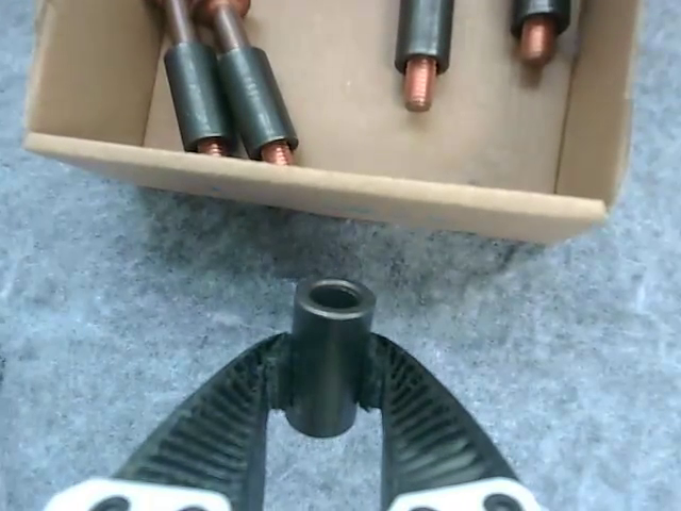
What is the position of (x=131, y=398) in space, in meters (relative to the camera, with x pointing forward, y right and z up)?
(0.177, -0.081, -0.052)

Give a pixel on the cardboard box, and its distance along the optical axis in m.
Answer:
[320, 193], 0.126 m

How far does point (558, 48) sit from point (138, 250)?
165mm

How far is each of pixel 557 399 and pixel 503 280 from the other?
4.1 centimetres

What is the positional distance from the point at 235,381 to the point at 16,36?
0.618 ft

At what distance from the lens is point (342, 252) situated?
16.9 cm

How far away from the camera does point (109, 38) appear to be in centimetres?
15.7

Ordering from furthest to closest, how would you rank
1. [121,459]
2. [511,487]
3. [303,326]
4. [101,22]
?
[121,459] > [101,22] > [303,326] > [511,487]

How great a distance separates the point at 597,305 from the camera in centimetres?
15.6

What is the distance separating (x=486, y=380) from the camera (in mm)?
159

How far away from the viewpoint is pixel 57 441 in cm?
18.0

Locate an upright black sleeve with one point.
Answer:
[331,346]

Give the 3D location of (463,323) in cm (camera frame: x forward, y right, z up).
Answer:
(16.1, 3.7, -2.3)

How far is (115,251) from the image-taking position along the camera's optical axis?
182 millimetres

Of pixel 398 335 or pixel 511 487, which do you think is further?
pixel 398 335

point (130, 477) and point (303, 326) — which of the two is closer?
point (130, 477)

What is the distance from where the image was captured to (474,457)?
0.083 meters

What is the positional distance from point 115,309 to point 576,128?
0.560 feet

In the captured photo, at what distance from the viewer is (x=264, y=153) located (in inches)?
6.30
